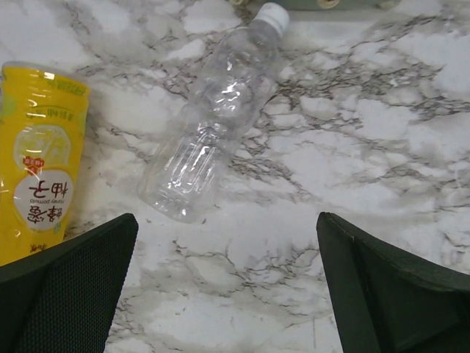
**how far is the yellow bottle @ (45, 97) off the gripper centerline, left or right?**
Maybe 14.9 centimetres left.

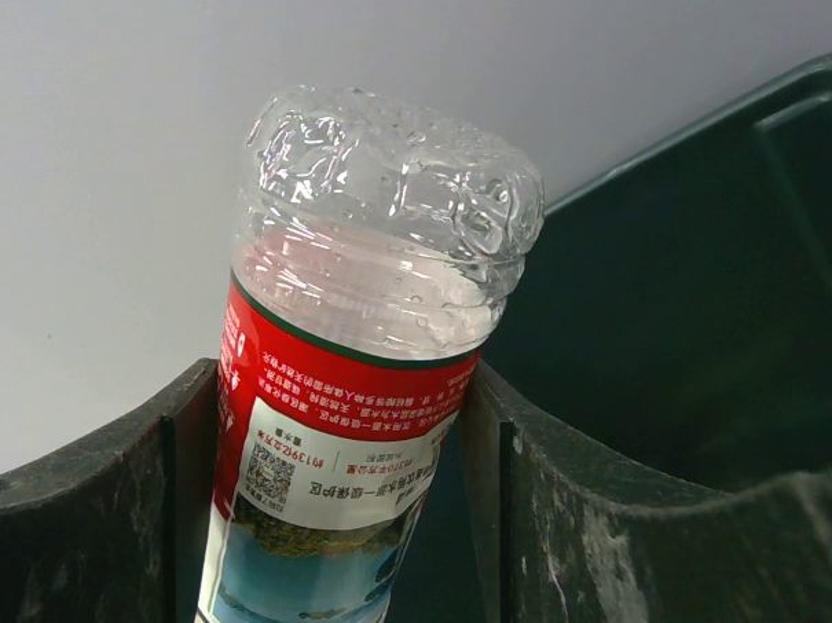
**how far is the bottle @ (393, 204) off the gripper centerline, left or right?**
Maybe 1.2 centimetres right.

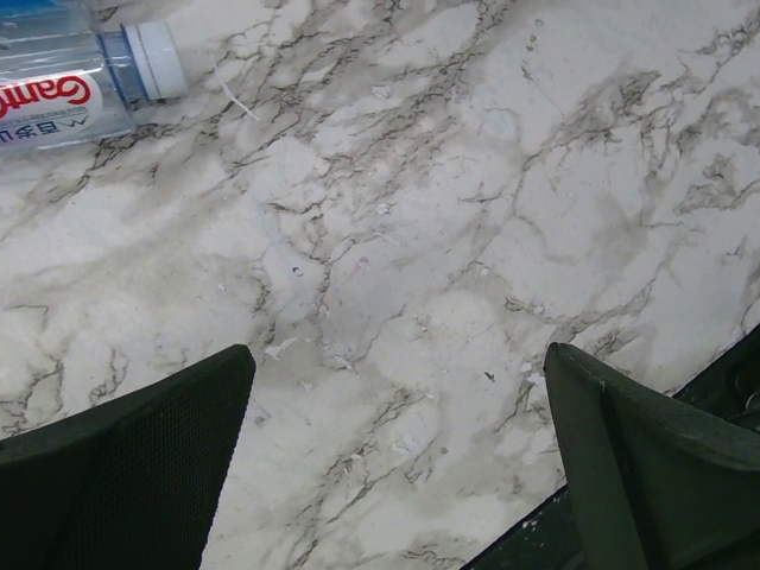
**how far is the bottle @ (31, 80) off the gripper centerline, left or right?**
Maybe 14.4 centimetres left.

